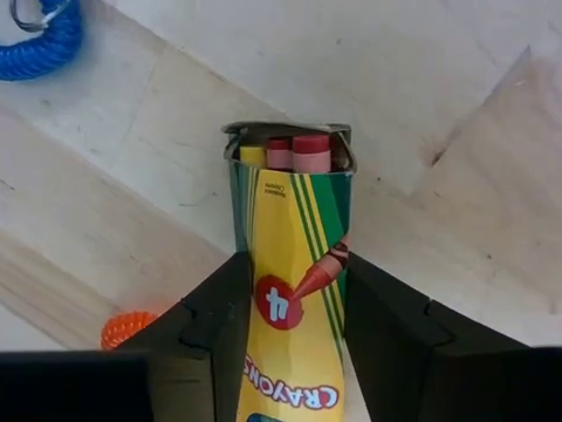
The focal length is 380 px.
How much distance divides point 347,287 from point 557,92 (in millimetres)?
68

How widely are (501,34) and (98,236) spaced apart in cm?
13.1

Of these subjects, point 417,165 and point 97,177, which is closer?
point 417,165

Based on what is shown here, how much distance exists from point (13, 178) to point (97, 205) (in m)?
0.03

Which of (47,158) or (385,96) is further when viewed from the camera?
(47,158)

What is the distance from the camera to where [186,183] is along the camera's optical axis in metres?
0.12

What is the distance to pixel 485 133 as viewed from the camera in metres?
0.10

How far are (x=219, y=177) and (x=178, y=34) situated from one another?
4.1cm

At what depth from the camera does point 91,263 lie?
0.439 ft

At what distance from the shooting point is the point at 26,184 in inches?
5.10

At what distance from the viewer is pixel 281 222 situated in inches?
3.55

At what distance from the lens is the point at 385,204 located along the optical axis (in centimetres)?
10.7

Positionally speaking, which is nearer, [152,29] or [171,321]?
[171,321]

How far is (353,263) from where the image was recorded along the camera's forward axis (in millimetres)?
96

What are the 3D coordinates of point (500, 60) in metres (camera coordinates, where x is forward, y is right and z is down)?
(0.092, 0.052, -0.036)

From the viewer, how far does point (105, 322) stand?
14.1 cm

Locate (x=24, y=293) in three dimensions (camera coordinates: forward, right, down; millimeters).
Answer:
(145, -101, 33)

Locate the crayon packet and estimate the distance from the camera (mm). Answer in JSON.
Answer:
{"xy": [286, 270], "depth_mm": 94}
